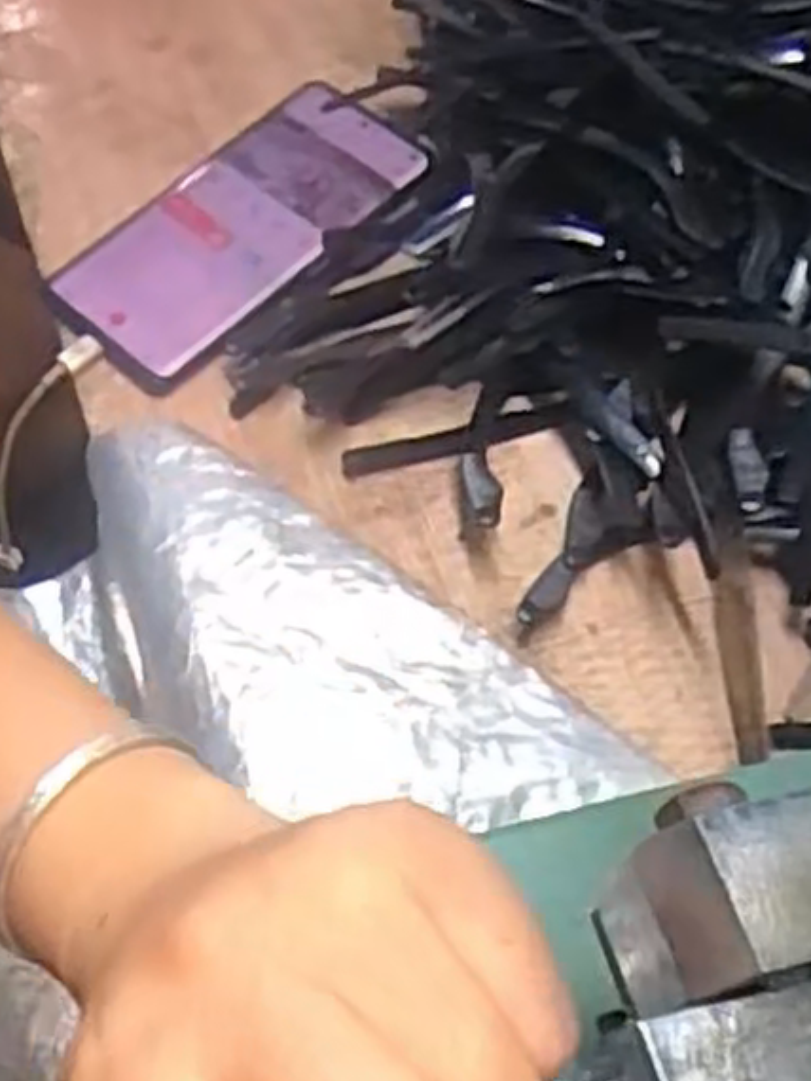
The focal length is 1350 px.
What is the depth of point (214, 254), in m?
0.576
